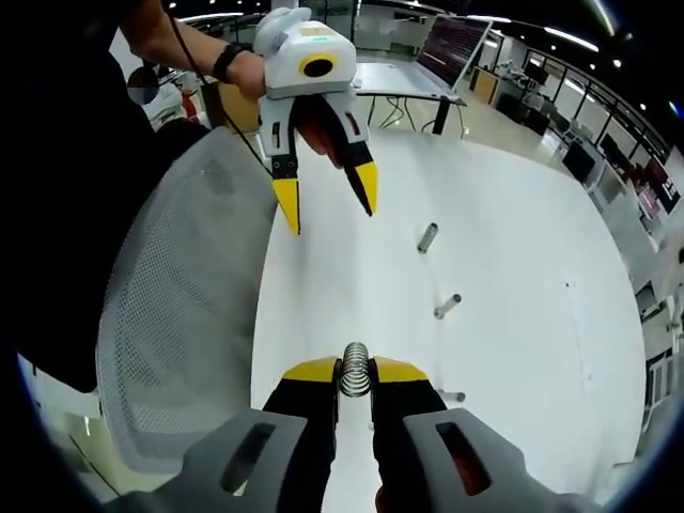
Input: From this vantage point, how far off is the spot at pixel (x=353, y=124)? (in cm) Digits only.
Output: 17.7
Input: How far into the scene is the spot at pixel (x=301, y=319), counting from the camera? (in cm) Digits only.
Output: 27.4
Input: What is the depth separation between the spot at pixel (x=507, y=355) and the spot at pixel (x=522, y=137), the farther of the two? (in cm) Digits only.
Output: 228.0
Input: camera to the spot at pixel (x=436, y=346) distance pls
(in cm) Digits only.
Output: 26.0
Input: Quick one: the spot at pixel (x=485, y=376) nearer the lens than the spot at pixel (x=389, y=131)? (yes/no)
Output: Yes
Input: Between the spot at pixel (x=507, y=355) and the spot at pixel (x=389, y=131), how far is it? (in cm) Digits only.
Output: 57.0
